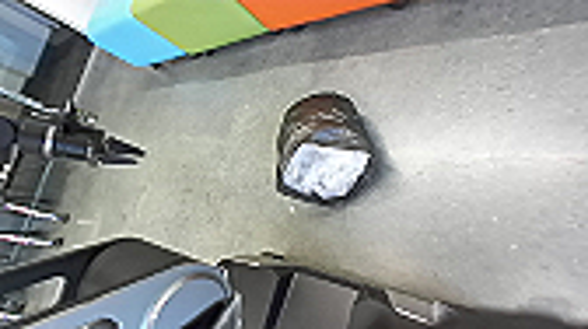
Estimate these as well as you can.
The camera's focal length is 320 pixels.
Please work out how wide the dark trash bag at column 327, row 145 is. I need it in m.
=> 0.259
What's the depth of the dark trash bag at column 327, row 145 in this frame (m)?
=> 0.829
